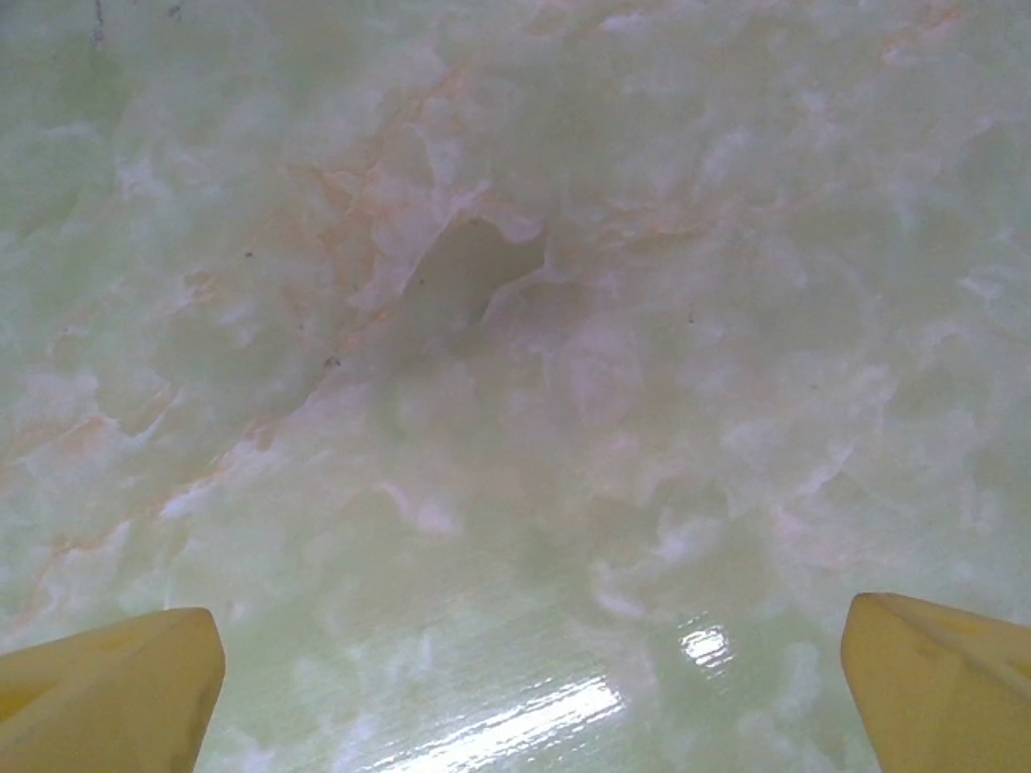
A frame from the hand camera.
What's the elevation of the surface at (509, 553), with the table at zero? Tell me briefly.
It's 0.0 inches up.
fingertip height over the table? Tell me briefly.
I'd estimate 3.9 inches.
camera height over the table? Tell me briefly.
The camera is at 7.7 inches.
